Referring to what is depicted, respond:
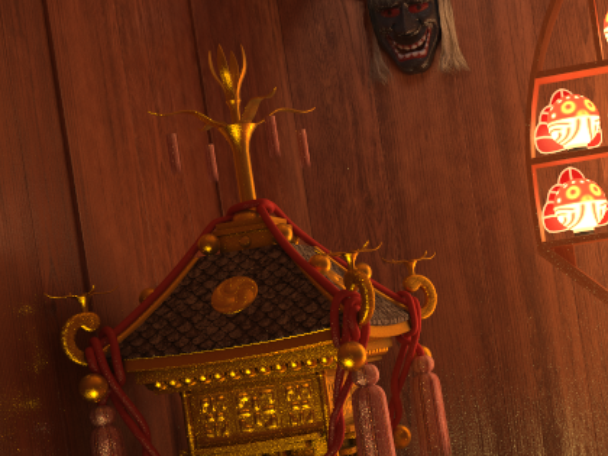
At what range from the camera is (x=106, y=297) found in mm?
2622

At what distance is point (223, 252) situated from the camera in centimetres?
256

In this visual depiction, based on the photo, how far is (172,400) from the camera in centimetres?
286

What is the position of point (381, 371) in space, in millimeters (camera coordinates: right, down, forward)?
(244, 454, 4049)

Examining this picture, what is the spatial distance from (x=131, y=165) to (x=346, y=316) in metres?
0.81

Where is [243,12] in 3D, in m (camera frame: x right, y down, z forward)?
(-0.17, -0.62, 3.85)

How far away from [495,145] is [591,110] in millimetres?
700

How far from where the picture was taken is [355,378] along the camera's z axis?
225 centimetres

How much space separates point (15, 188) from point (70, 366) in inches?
13.4

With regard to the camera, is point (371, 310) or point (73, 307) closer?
point (371, 310)

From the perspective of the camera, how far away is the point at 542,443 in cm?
389

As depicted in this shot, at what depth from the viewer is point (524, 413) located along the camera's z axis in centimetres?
391

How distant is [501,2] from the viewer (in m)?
4.00

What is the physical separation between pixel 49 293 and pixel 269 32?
6.02ft

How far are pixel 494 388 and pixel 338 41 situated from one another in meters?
1.21

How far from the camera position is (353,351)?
87.3 inches

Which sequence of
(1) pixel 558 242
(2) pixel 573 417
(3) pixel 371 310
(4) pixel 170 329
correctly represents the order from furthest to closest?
1. (2) pixel 573 417
2. (1) pixel 558 242
3. (4) pixel 170 329
4. (3) pixel 371 310

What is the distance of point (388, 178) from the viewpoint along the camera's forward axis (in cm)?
407

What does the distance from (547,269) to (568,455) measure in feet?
1.90

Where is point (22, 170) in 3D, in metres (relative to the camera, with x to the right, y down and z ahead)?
(-0.50, -0.10, 2.42)

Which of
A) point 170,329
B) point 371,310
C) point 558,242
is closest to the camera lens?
point 371,310

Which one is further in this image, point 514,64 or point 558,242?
point 514,64
